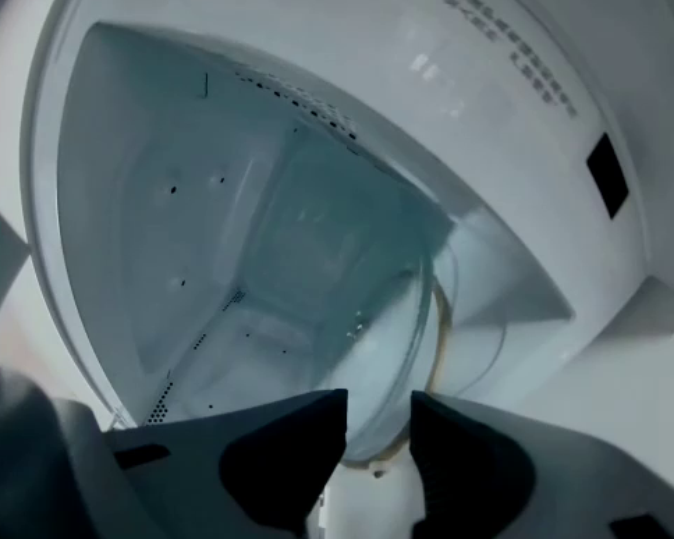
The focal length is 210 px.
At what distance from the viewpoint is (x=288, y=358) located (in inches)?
12.90

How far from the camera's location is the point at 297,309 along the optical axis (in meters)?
0.357

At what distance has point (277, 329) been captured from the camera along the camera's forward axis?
352 millimetres

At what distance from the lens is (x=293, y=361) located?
32.7cm
